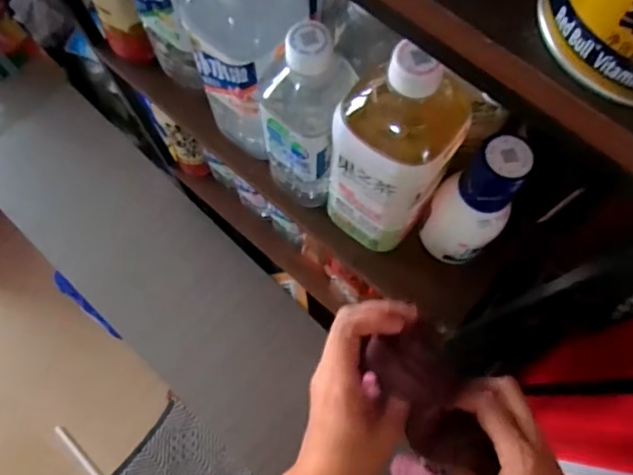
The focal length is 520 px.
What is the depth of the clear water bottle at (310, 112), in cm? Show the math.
Opposite edges: (323, 24), (282, 187)
True size: about 13.2 cm
Apparent size = sqrt((323 - 282)^2 + (187 - 24)^2) = 168 px
Depth = focal length * true size / apparent size = 520 * 13.2 / 168 = 40.9 cm
